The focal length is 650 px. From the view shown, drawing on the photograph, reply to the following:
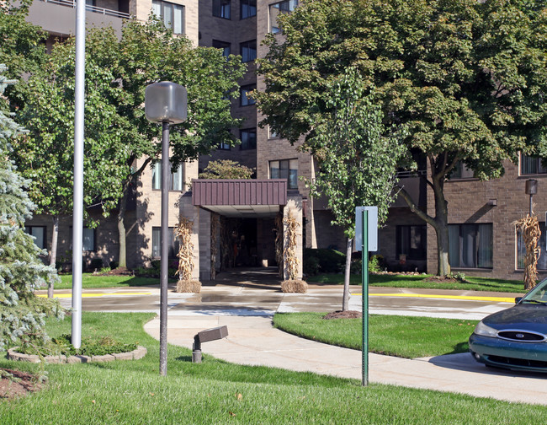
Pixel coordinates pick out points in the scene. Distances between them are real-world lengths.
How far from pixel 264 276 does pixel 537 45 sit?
16.2m

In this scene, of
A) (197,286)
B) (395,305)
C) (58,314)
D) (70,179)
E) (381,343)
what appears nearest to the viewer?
(58,314)

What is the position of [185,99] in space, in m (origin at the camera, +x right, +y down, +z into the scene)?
(-1.17, -1.49, 8.59)

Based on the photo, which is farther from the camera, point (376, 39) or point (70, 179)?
point (376, 39)

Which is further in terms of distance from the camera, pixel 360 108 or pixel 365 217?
pixel 360 108

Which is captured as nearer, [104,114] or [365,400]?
[365,400]

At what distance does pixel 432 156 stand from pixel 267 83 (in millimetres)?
7453

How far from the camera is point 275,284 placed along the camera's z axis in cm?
2730

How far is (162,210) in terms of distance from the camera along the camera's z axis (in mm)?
8125

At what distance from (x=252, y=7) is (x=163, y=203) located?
39187 millimetres

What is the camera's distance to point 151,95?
8.47 metres

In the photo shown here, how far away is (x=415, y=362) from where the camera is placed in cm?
1039

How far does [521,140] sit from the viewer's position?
23.5 meters

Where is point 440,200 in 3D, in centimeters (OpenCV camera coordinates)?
(703, -51, 2716)

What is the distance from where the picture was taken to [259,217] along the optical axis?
119 feet

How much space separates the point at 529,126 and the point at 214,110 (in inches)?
532

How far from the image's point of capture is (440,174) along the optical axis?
1051 inches

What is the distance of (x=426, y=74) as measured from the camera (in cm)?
2361

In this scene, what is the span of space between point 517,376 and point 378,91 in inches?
616

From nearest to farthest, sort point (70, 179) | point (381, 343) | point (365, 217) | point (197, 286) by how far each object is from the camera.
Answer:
point (365, 217) → point (381, 343) → point (70, 179) → point (197, 286)

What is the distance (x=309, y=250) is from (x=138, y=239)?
938 cm

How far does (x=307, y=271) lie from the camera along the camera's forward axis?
31.7 m

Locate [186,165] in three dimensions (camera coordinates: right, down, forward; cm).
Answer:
(-497, -267, 3688)
